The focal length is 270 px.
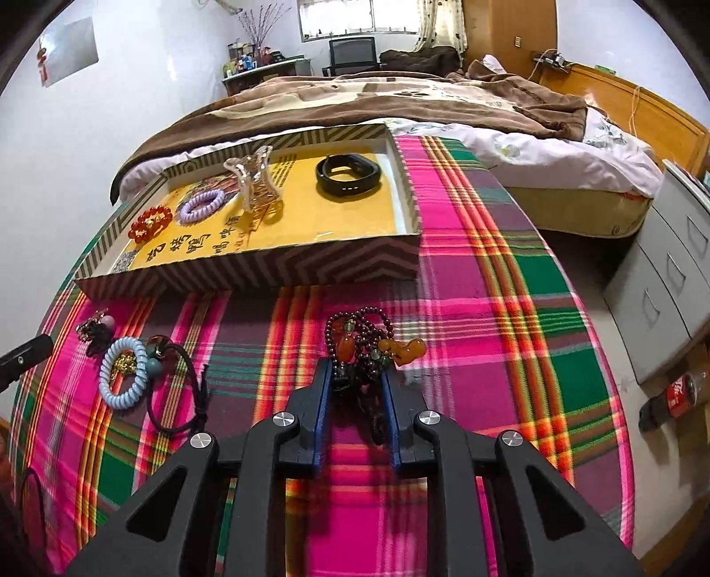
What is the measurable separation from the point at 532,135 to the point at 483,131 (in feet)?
0.64

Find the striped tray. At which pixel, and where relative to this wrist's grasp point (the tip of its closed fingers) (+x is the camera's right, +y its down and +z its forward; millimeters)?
(284, 266), offset (-41, -55, 24)

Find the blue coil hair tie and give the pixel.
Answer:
(121, 373)

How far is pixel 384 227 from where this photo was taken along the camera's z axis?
199mm

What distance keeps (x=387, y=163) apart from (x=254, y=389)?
0.842 ft

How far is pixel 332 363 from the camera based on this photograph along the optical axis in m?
0.11

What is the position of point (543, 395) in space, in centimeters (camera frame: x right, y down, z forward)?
(9.8, 5.0, 10.8)

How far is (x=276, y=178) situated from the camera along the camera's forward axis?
0.891ft

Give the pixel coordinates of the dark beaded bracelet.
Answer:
(368, 341)

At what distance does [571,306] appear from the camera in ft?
0.45

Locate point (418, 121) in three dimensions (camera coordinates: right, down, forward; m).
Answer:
(0.162, -0.436, 0.562)

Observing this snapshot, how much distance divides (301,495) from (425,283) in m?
0.13

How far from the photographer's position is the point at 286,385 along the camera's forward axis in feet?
0.42

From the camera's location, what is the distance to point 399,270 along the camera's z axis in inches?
6.21

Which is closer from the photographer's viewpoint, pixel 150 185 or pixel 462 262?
pixel 462 262

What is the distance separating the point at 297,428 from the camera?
0.234 feet

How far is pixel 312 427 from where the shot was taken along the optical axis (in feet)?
0.24

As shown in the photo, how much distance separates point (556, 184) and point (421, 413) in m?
0.73

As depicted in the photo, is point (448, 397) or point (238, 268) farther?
point (238, 268)

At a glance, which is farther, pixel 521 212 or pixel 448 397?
pixel 521 212
